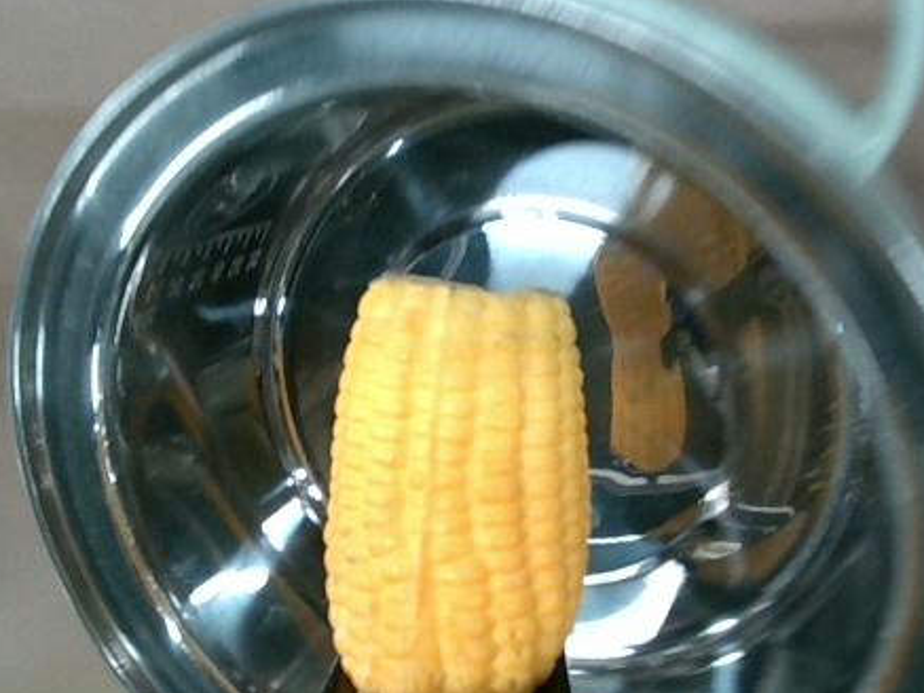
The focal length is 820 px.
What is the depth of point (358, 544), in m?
0.125
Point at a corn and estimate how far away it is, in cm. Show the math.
Location: (457, 482)
Endpoints: (328, 583), (580, 583)
Span in the image = 580 - 328 = 252 px
True span ~ 4.0 cm
Depth = focal length * true span / span in the image = 820 * 4.0 / 252 = 13.0 cm
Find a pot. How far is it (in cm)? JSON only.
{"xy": [787, 267], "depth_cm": 14.6}
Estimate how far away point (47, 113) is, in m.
0.341
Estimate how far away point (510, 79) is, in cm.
14.7
